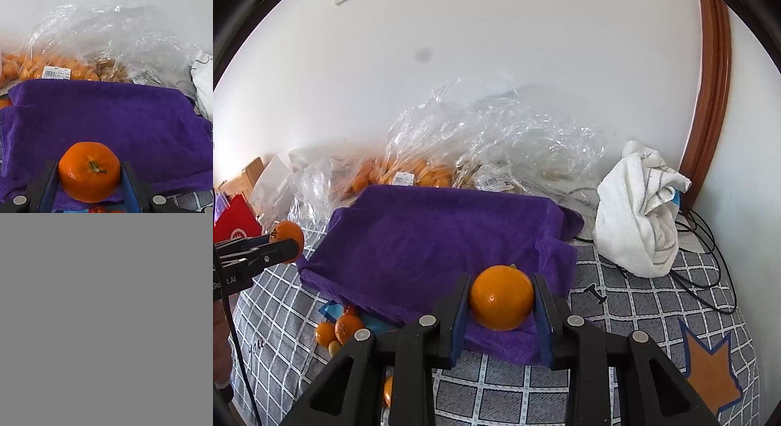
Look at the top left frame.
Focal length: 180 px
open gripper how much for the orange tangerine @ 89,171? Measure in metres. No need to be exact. Approximately 0.04 metres
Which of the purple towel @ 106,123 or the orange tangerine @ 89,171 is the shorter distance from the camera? The orange tangerine
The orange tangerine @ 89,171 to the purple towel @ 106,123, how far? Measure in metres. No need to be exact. Approximately 0.21 metres
